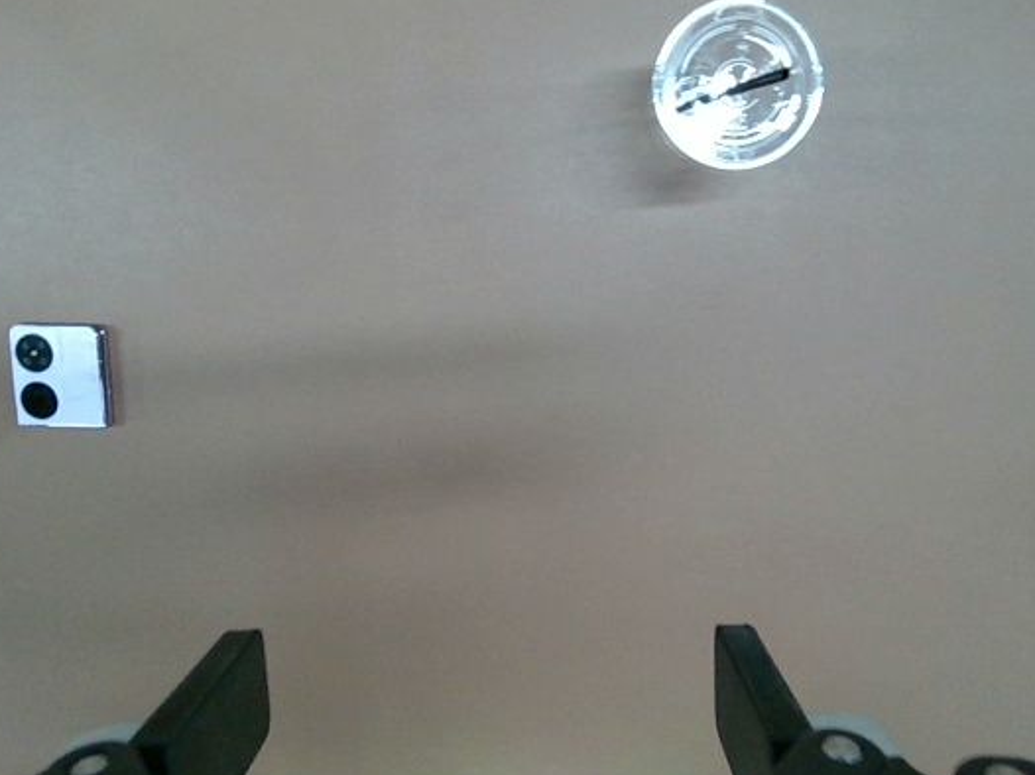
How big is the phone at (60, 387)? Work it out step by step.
Real size ≈ 8.5 cm
Edges: (60, 325), (60, 427)
Size in pixels = 427 - 325 = 102 px
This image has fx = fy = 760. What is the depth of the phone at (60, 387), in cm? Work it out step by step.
Depth = focal length × real size / size in pixels = 760 × 8.5 / 102 = 63.3 cm
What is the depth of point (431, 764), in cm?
68.3
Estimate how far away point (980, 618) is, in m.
0.634
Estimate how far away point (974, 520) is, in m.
0.619
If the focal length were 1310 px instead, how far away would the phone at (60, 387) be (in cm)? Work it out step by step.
Depth = focal length × real size / size in pixels = 1310 × 8.5 / 102 = 109.2 cm
